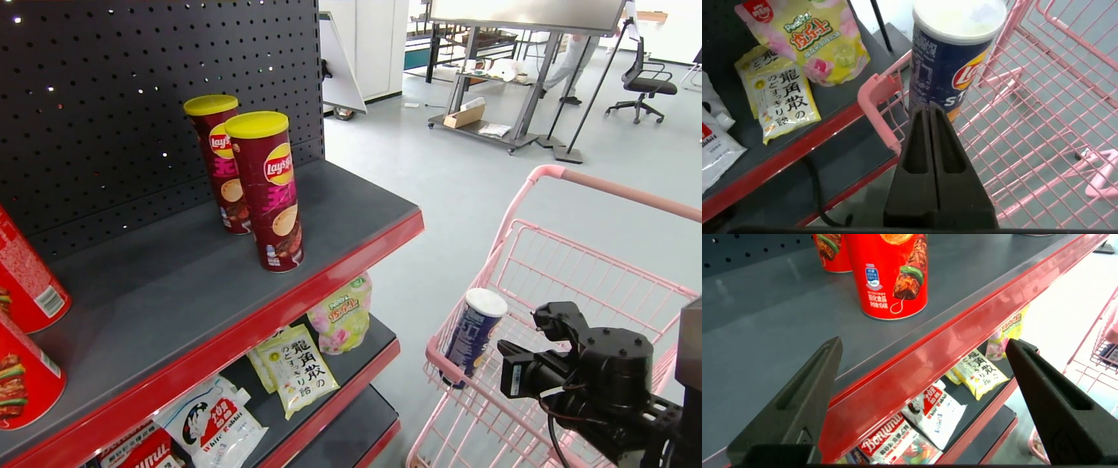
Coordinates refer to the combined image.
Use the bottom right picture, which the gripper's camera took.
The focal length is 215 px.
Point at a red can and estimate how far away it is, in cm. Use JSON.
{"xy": [890, 273], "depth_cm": 16.4}
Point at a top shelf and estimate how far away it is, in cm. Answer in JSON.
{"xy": [781, 325], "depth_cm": 20.1}
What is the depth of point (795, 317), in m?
0.209
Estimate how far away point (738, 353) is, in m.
0.176
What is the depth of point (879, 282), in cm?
17.0
